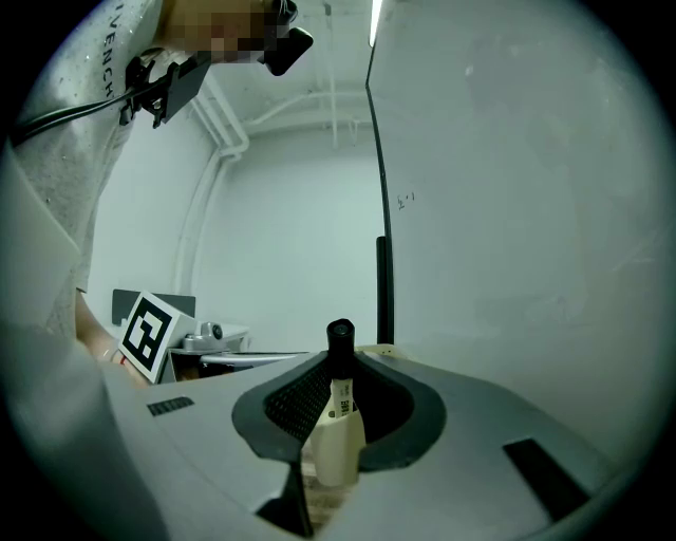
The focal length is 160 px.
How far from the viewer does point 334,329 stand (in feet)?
0.318

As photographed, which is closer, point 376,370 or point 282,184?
point 376,370

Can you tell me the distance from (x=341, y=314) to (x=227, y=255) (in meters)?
1.481

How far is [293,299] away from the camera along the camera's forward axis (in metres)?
1.573

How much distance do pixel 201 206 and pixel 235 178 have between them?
67.1cm

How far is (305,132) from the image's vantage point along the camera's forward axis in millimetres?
1959

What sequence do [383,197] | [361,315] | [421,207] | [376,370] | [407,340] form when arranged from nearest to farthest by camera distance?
1. [376,370]
2. [421,207]
3. [407,340]
4. [383,197]
5. [361,315]

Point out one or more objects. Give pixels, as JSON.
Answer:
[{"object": "whiteboard marker", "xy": [338, 407]}]

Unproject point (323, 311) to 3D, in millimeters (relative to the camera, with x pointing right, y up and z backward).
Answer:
(-153, -424, -1552)

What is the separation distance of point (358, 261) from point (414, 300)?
146.3 cm

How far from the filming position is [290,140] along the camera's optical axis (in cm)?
193.5

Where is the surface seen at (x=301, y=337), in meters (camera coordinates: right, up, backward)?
(-0.380, -0.699, -1.520)

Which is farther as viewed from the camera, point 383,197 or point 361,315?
point 361,315

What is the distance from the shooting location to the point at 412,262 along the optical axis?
169mm

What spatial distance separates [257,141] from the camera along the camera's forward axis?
77.54 inches

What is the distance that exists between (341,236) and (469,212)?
160.4 centimetres

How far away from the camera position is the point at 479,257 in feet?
0.267

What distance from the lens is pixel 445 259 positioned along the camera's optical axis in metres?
0.115
